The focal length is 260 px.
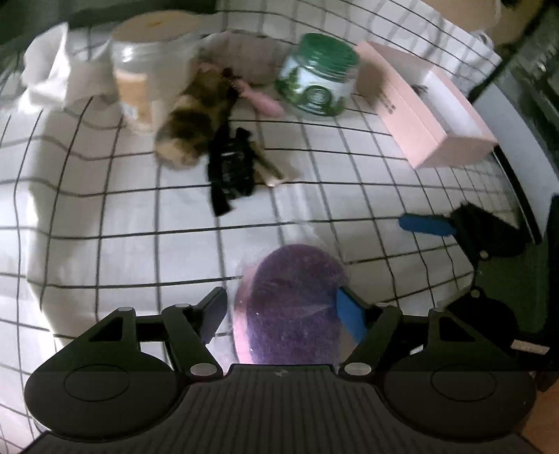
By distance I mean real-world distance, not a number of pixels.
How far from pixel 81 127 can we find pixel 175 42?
0.418ft

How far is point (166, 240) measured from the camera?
0.597 ft

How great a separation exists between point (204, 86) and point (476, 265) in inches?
10.32

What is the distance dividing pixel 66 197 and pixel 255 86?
0.23m

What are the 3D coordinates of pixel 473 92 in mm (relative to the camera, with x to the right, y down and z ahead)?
(428, -311, 398)

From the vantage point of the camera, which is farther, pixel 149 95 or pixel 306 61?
pixel 306 61

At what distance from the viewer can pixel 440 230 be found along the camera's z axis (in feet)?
0.69

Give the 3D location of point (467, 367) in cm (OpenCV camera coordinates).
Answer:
(5.2, 3.8, 5.2)

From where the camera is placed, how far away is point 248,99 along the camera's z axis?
0.24 m

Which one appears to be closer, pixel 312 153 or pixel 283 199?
pixel 283 199

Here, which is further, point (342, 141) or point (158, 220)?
point (342, 141)

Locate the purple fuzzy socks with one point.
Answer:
(293, 307)

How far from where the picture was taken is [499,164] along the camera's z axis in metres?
0.42

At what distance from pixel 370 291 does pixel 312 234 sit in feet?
0.23

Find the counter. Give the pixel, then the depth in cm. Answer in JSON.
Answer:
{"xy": [140, 210], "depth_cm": 18.5}

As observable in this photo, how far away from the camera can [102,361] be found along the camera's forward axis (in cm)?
5.5

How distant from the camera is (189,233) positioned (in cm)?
18.9

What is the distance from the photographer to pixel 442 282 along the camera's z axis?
0.24 metres

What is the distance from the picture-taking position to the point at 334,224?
227 millimetres
